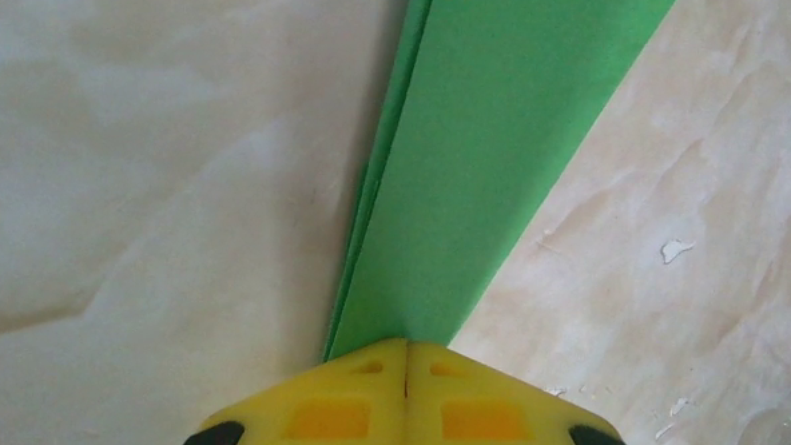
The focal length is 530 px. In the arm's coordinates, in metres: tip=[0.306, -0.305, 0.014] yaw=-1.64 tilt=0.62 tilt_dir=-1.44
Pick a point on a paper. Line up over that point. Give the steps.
Paper: pixel (544, 92)
Going straight down, the gripper lands at: (401, 364)
Error right in the picture ≈ 0.027 m
Error up in the picture ≈ 0.047 m
Picture right, in the arm's axes = (cos(yaw), sin(yaw)) = (cos(-1.64), sin(-1.64)) = (-0.069, -0.998)
Picture up, in the arm's axes = (-sin(yaw), cos(yaw)) = (0.998, -0.069)
Move = error right × picture right + error up × picture up = 0.027 × (-0.069, -0.998) + 0.047 × (0.998, -0.069) = (0.045, -0.030) m
Goal = tip + move = (0.306, -0.305) + (0.045, -0.030) = (0.351, -0.335) m
Distance to move = √(0.045² + (-0.030)²) = 0.054 m
Lined up to begin with (within 0.02 m)? 0.054 ≥ 0.02, so no
